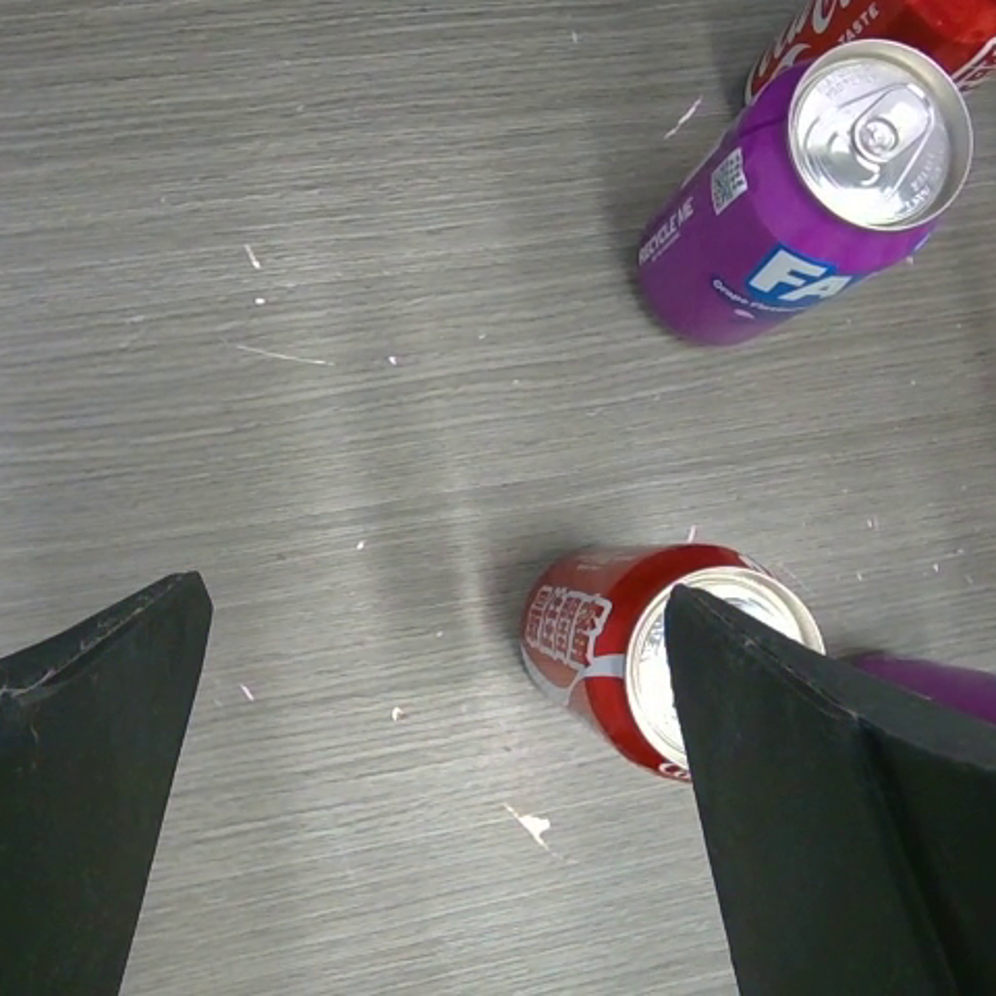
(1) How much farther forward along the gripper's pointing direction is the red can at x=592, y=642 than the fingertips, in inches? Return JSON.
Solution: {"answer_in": 1.1}
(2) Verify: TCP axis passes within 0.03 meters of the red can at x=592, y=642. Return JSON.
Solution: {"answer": false}
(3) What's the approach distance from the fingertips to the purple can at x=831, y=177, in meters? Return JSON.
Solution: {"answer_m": 0.125}
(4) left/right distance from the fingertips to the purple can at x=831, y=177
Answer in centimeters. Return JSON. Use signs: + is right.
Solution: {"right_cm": 10.6}
